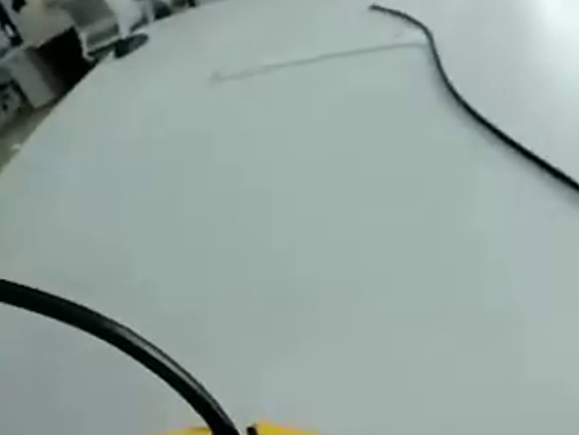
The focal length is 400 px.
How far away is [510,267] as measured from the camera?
0.219 metres

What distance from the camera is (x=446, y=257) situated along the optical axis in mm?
238

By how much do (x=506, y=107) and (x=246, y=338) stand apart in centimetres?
30.9

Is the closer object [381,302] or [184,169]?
[381,302]

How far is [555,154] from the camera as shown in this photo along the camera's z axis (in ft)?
0.886

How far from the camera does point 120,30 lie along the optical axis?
2.393 m

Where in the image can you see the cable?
(70,315)

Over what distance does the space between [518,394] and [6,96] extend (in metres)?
4.743

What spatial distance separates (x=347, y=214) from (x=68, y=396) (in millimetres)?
243

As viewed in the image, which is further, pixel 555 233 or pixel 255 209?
pixel 255 209

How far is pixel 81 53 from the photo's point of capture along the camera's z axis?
2802 millimetres

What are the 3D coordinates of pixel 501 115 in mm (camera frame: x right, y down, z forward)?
(199, -94, 322)

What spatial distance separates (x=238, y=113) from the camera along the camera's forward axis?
1.468ft

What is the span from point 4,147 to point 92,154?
3400 mm

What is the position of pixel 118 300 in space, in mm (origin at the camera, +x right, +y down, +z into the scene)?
(-132, 66, 285)

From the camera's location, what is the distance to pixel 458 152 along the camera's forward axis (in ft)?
0.992

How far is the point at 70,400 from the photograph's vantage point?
22.7 cm
